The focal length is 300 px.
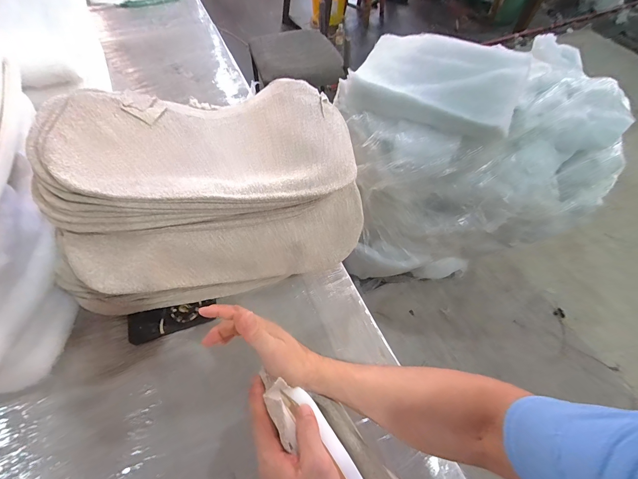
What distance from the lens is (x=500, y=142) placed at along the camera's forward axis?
0.99 m

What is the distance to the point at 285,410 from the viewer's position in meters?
0.35

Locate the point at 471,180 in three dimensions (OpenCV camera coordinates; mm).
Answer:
(545, -209, 1056)

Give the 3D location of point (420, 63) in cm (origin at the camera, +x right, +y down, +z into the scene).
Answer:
(34.9, -60.2, 101.6)

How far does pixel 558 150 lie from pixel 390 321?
90.8cm

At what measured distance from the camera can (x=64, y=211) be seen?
39.2cm

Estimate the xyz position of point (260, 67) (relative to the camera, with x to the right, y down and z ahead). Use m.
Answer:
(-0.303, -0.889, 1.535)

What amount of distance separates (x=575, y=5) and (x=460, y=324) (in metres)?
1.89

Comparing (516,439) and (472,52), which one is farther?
(472,52)

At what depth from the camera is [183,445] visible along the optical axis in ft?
1.65

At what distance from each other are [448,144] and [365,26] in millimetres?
1854

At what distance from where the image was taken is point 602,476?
0.22 m

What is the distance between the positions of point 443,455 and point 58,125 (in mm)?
664

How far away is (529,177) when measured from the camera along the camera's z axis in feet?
3.33

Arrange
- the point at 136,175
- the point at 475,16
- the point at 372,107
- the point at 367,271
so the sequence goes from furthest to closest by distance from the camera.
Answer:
the point at 475,16 > the point at 367,271 > the point at 372,107 > the point at 136,175

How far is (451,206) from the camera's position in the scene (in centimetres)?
111.2

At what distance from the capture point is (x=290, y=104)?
0.52 metres

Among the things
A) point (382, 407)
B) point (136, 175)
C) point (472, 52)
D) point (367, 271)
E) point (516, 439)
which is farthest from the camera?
point (367, 271)

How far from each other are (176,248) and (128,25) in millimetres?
1085

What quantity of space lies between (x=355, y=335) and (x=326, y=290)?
4.25 inches

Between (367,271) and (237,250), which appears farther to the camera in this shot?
(367,271)

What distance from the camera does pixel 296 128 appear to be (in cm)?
49.4

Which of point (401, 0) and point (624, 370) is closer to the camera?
point (624, 370)
